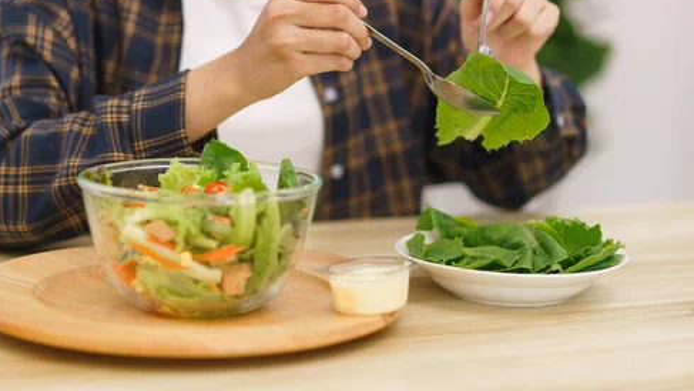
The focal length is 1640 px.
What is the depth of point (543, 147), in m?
2.127
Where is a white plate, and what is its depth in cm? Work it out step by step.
Pixel: (506, 283)
Opposite edges: (395, 249), (617, 268)
Apparent size = √((617 - 395)² + (268 - 249)²) = 223 px
Actual size ≈ 20.2 cm
Depth = focal length × actual size / apparent size = 1640 × 20.2 / 223 = 148.6 cm
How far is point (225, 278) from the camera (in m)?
1.360
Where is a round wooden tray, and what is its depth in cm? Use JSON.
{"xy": [127, 330], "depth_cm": 134.2}
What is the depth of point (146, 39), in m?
2.080
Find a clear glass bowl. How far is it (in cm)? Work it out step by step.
Pixel: (194, 239)
Opposite edges: (91, 230), (302, 244)
Apparent size = √((302 - 91)² + (244 - 230)²) = 211 px
Actual size ≈ 17.5 cm
Depth = focal length × actual size / apparent size = 1640 × 17.5 / 211 = 136.0 cm
